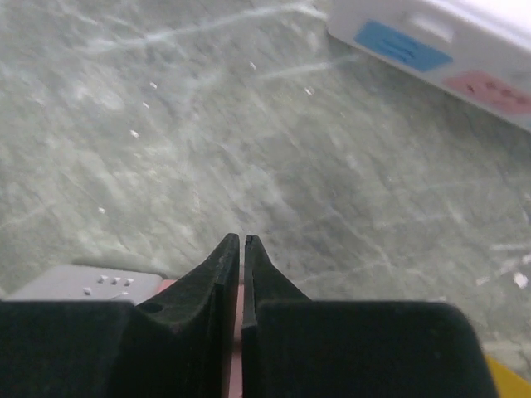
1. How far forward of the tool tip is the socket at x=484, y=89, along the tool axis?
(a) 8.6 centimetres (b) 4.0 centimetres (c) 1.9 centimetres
b
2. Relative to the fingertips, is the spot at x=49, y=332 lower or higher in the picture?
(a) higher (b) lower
b
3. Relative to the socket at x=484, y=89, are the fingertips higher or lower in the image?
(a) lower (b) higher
a
